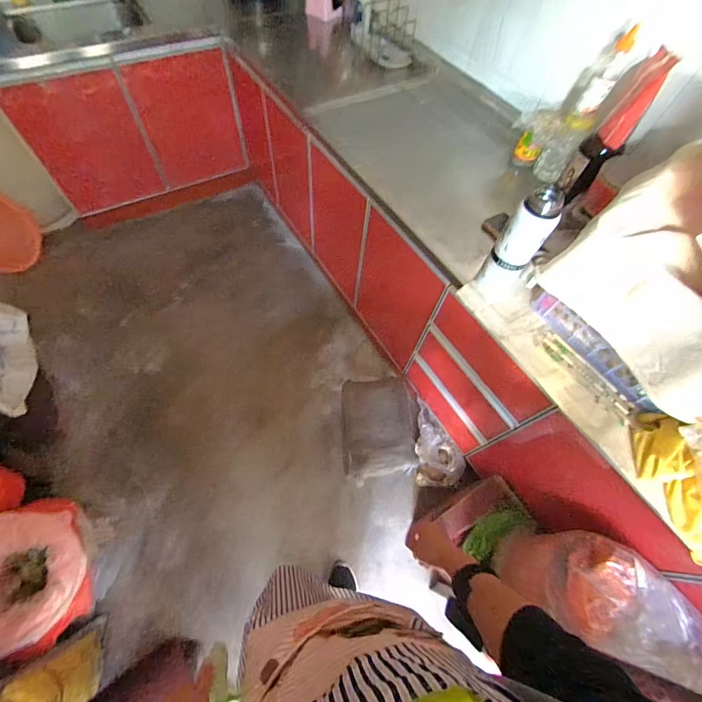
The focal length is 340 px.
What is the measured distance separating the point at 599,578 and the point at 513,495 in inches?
13.11

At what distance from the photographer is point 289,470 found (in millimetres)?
1249

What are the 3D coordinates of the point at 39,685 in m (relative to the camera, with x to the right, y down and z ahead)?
(-0.709, 0.759, 0.770)

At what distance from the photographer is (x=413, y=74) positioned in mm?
1221

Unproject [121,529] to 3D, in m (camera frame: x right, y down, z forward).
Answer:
(-0.760, 0.586, 1.115)

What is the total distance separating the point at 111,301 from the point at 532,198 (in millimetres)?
1727

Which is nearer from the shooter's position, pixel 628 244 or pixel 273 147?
pixel 628 244

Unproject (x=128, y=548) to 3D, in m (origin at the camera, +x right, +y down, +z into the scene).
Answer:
(-0.720, 0.636, 1.092)

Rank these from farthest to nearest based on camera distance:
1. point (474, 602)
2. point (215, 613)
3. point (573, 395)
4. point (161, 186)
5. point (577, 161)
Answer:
point (161, 186), point (215, 613), point (577, 161), point (573, 395), point (474, 602)

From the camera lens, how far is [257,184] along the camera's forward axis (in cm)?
179.4

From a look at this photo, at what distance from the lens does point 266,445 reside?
4.192 feet

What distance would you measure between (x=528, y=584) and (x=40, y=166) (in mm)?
2133

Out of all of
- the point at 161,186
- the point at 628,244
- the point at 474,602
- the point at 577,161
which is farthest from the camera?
the point at 161,186

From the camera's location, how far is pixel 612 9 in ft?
2.61

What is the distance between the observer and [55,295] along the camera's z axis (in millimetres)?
1555

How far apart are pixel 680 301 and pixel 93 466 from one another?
1.67 m

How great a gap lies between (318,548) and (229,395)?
25.65 inches

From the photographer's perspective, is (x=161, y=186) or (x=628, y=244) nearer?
(x=628, y=244)

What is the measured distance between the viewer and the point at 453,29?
1109mm

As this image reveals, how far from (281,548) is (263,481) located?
22.3 centimetres

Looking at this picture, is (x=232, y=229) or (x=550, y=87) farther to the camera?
(x=232, y=229)

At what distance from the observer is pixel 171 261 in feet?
5.82

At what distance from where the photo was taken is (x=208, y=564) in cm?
111.7
